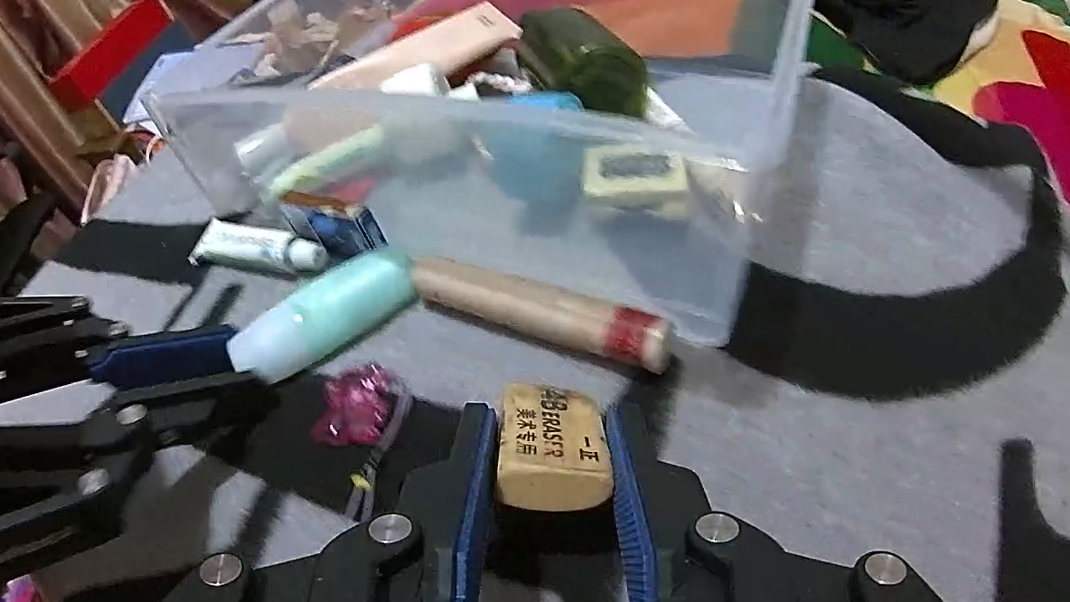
### The beige tube at pixel (x=567, y=319) — depth?
6.0 inches.

### Set the gripper width for the beige tube at pixel (x=567, y=319): how wide is it?
0.6 inches.

